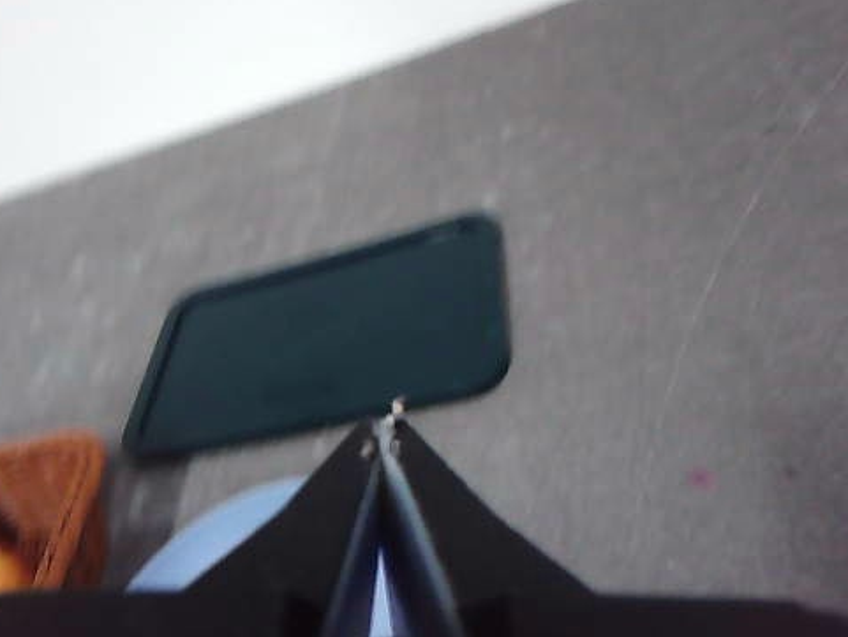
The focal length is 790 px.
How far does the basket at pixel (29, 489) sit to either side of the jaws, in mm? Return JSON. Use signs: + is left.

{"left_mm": 218}

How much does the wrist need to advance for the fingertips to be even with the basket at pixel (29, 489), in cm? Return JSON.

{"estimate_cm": 30.0}

